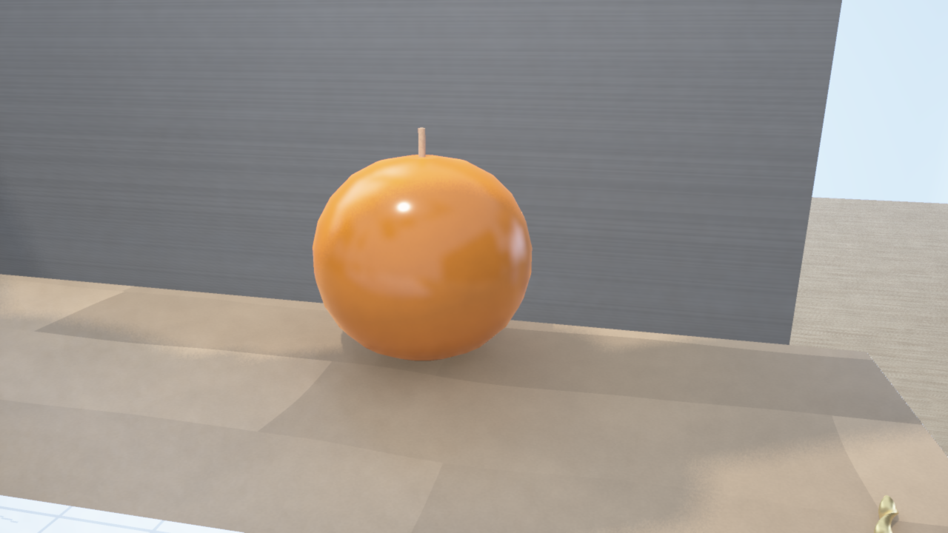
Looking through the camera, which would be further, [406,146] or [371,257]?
[406,146]

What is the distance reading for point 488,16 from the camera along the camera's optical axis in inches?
16.68

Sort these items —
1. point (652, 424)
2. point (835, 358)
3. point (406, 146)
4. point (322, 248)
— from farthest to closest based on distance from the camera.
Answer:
point (406, 146)
point (835, 358)
point (322, 248)
point (652, 424)

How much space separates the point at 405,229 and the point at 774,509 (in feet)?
0.428

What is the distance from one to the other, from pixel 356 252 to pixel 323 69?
27.2cm

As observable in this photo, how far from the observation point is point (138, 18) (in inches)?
18.73

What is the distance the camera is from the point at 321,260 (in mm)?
236

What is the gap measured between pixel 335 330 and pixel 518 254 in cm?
9.3

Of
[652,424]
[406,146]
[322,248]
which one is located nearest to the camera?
[652,424]

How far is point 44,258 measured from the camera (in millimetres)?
553

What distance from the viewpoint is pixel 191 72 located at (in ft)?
1.570

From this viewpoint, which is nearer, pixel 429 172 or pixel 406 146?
pixel 429 172

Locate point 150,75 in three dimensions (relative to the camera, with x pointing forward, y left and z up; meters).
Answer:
(0.486, 0.228, 0.135)

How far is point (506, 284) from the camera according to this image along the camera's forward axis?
0.768 feet

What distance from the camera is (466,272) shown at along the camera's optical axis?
222 millimetres

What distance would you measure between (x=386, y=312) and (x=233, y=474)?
0.067 m

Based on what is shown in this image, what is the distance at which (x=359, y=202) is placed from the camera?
0.228 metres

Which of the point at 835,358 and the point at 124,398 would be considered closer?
the point at 124,398

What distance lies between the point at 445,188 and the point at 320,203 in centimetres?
27.7

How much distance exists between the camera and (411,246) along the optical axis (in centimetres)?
21.9

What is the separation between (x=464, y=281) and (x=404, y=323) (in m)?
0.024

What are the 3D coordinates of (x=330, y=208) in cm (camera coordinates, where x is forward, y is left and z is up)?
(23.9, 5.0, 2.0)

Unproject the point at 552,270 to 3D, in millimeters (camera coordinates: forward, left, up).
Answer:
(461, -53, -3)
